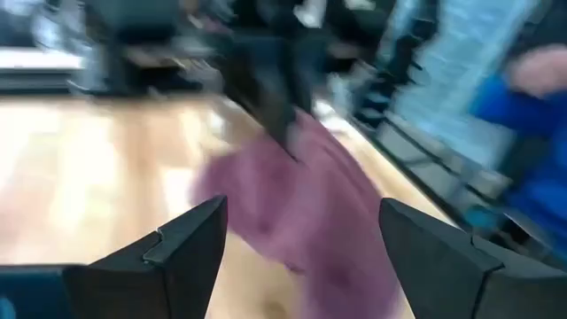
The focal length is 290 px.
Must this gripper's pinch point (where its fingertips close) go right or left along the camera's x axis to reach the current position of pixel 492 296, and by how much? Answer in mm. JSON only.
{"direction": "right", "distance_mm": 32}

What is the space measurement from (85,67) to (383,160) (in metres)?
0.513

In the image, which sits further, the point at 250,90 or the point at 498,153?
the point at 498,153

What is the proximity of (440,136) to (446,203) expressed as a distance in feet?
6.797

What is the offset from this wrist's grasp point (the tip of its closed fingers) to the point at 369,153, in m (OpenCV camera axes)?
(0.121, -0.032, 0.338)

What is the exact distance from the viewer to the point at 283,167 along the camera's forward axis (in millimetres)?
177

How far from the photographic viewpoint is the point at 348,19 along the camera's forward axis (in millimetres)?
198

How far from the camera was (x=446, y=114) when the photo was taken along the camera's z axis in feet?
6.985

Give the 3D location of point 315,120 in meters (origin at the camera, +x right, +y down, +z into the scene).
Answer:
(0.018, -0.025, 0.174)

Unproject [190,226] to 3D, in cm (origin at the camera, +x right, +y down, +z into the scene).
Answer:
(-2.6, 1.8, 7.8)

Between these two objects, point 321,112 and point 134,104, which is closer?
point 134,104

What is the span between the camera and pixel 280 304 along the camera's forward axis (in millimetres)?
240

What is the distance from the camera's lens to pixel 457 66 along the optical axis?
1.990 meters

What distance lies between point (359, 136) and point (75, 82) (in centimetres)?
46.5

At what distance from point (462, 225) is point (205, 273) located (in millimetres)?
360

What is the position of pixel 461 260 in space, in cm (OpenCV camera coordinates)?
(4.1, 2.3, 6.6)

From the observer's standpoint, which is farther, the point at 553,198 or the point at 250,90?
the point at 553,198

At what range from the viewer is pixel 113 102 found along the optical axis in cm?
44.7

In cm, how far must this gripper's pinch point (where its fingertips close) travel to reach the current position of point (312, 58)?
10.9

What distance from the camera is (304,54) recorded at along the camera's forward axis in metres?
0.178

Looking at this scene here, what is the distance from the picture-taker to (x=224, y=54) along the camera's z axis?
0.170 meters

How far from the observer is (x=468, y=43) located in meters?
1.901

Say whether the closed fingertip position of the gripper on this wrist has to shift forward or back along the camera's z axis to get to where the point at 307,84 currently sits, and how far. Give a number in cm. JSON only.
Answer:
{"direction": "forward", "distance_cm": 6.8}

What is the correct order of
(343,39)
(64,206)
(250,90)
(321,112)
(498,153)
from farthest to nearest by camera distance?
(498,153), (321,112), (64,206), (343,39), (250,90)

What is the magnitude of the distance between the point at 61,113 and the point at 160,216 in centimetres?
25.1

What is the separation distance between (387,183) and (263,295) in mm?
235

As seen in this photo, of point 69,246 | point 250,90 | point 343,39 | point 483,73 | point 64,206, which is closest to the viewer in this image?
point 250,90
